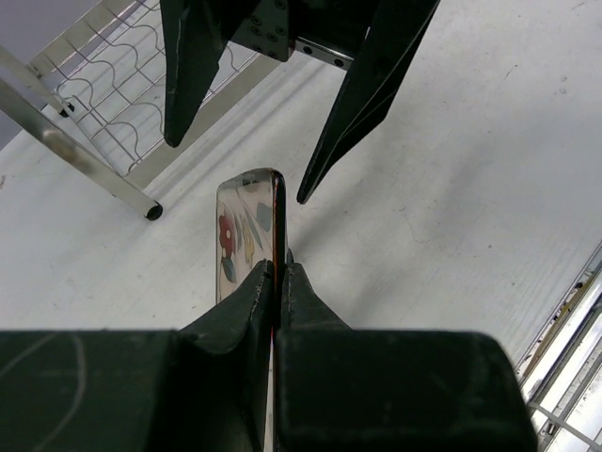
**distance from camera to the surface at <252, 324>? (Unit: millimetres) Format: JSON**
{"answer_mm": 85}

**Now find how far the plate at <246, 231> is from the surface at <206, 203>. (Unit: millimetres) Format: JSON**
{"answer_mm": 271}

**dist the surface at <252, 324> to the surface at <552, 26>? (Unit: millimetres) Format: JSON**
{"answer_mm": 505}

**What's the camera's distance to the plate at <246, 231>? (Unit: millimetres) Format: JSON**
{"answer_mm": 175}

